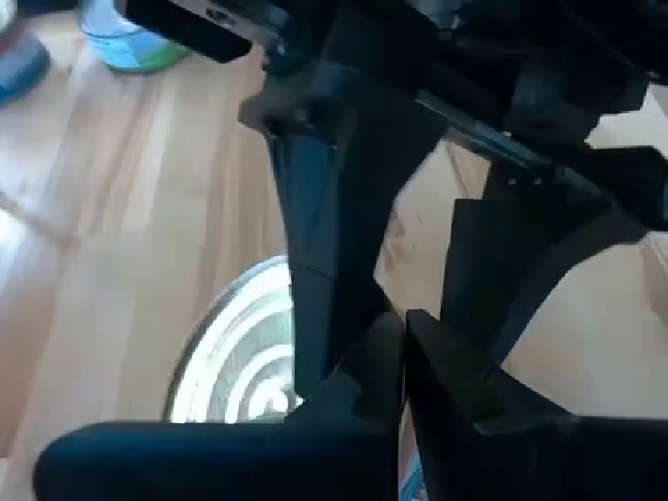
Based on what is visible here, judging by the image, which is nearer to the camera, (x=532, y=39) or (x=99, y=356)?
(x=532, y=39)

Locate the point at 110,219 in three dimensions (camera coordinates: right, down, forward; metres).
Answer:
(-0.131, -0.018, 0.274)

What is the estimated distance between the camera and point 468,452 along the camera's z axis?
5.9cm

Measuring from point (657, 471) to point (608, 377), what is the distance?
17.7 centimetres

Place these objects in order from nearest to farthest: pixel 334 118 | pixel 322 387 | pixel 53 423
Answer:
1. pixel 322 387
2. pixel 334 118
3. pixel 53 423

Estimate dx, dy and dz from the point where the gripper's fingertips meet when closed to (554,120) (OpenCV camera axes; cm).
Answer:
(3.8, -5.3, 0.1)

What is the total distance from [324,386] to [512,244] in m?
0.09

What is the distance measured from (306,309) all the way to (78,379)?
16.7 centimetres

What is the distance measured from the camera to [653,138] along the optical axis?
0.802 feet

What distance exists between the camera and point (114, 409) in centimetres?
21.1

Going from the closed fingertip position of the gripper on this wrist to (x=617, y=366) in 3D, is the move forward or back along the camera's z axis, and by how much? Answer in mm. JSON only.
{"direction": "forward", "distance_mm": 75}

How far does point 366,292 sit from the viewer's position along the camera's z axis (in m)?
0.11

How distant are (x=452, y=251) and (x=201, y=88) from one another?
0.25m

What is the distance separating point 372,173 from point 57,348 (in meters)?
0.21

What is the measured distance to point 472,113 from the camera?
113 millimetres

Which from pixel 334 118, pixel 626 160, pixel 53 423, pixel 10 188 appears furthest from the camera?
pixel 10 188

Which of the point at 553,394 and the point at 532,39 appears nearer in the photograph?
the point at 532,39

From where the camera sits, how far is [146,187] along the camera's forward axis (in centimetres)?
28.4

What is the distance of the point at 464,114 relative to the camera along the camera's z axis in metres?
0.11

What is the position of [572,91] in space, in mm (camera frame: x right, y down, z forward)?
(58, -39, 106)

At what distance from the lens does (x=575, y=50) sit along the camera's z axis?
0.10 metres

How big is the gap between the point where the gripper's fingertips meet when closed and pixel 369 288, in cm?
1.4

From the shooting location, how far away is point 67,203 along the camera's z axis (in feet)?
0.94

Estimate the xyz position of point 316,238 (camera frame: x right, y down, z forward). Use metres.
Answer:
(-0.004, -0.003, 0.105)

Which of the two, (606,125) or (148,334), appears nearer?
(148,334)

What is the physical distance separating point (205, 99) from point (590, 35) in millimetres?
273

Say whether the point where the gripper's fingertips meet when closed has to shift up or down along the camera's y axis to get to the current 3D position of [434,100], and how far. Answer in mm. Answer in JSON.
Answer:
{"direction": "up", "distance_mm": 56}
